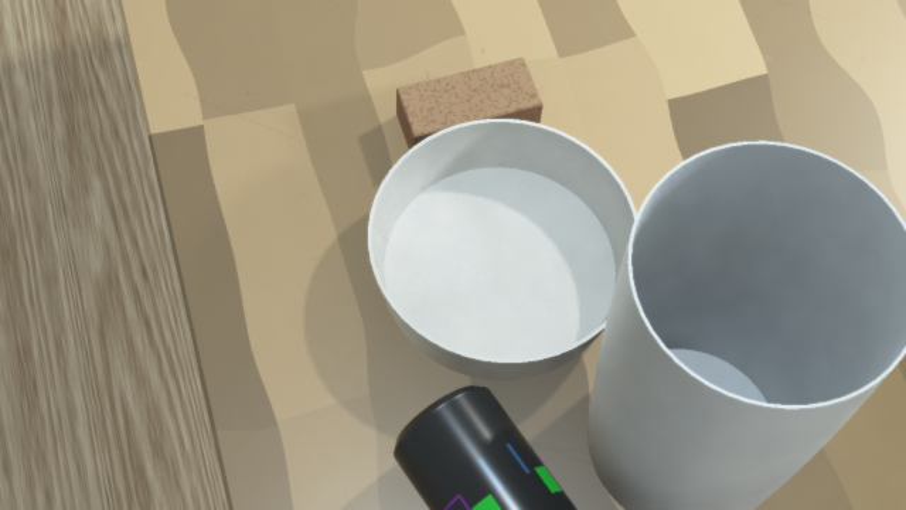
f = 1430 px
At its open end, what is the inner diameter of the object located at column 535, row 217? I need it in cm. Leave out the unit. 12.7
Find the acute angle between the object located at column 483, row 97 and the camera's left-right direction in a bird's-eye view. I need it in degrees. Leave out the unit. 18
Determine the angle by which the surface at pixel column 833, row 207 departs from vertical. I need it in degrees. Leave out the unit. 1
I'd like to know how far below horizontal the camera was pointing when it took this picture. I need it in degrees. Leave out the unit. 63
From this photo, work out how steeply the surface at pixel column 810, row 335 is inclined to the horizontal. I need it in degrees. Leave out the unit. 87
